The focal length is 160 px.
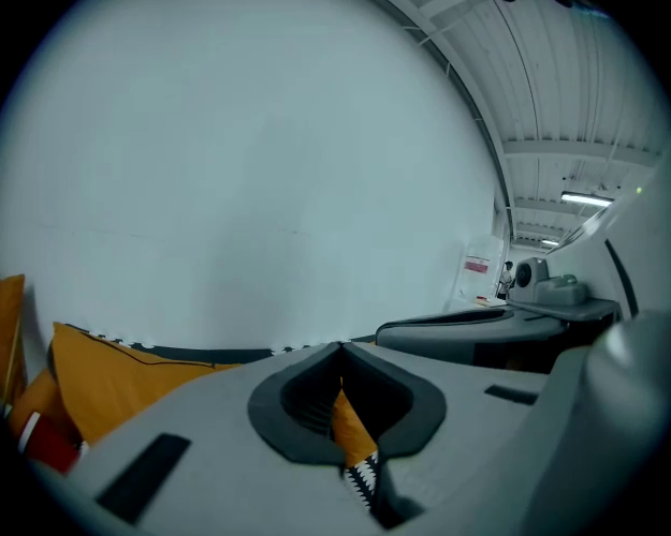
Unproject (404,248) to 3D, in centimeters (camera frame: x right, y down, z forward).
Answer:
(31.8, -9.2, 71.2)

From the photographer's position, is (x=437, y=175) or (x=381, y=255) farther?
(x=437, y=175)

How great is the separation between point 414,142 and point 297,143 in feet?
1.99

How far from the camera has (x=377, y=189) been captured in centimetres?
56.8

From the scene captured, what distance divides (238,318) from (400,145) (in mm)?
911

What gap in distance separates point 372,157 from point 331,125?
7.40 inches

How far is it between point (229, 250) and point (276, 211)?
16.2cm

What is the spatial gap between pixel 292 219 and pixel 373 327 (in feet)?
1.90

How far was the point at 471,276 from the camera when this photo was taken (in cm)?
100.3

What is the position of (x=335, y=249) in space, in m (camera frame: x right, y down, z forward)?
(0.000, -0.062, 0.533)

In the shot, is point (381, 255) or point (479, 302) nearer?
point (381, 255)

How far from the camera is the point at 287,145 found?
0.38m

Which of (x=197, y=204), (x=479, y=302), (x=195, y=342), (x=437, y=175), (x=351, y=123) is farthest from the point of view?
(x=479, y=302)

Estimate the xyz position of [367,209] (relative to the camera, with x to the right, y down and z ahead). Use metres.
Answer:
(0.118, -0.215, 0.565)

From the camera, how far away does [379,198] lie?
0.58m

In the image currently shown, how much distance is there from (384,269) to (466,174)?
1187mm

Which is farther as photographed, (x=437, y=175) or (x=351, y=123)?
(x=437, y=175)

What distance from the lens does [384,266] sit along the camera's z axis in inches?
26.38

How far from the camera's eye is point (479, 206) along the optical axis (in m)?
1.22

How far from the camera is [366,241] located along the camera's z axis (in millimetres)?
592

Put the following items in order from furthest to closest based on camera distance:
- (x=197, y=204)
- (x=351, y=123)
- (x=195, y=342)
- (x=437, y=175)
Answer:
1. (x=437, y=175)
2. (x=351, y=123)
3. (x=195, y=342)
4. (x=197, y=204)

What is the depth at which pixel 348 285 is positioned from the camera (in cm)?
59.2

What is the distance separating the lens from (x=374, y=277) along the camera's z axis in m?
0.65
